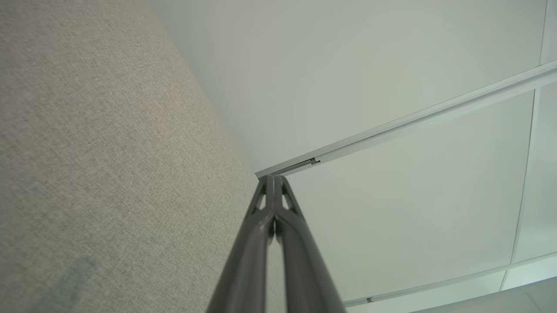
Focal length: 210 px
Operator: Can you tell me whether the spot at pixel (513, 263) or the spot at pixel (343, 94) is closer to the camera?
Robot: spot at pixel (343, 94)
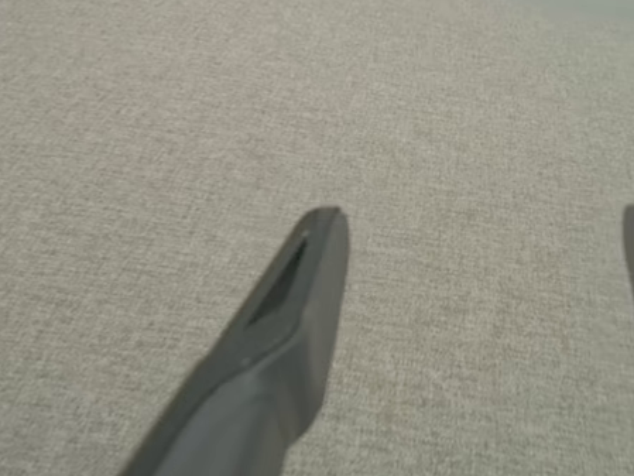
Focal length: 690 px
Operator: Can you tell me whether the spot at pixel (496, 355) or the spot at pixel (425, 127) is closer to the camera?
Robot: spot at pixel (496, 355)
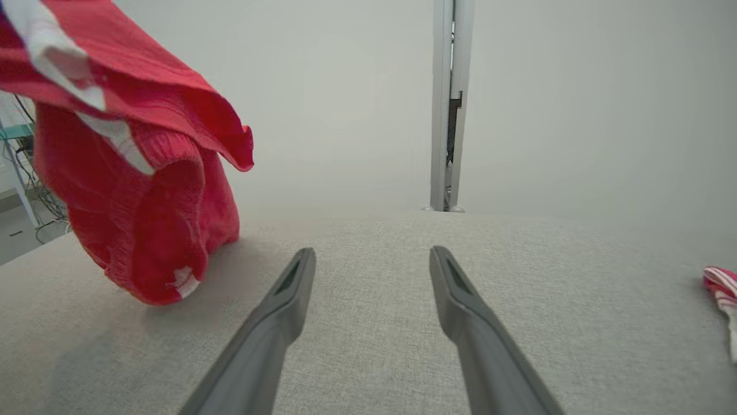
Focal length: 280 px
Operator: Can you tell me whether the spot at pixel (574, 264) or the spot at pixel (440, 198) is closer to the camera?
Robot: spot at pixel (574, 264)
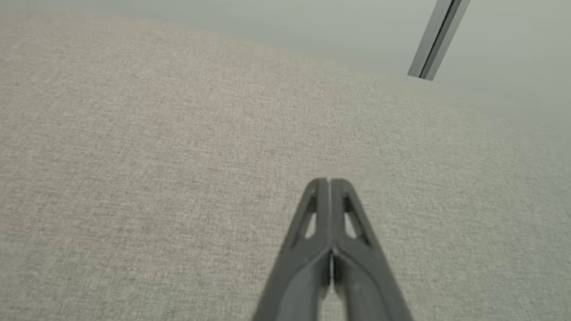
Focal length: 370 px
Operator: Can you tell me whether the spot at pixel (323, 253) or the spot at pixel (196, 155) is closer to the camera?
Robot: spot at pixel (323, 253)
